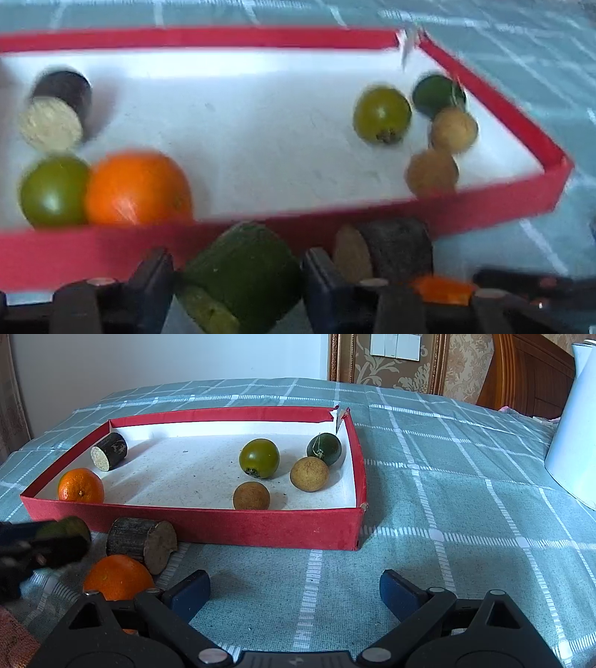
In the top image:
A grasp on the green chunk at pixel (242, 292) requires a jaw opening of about 3 cm.
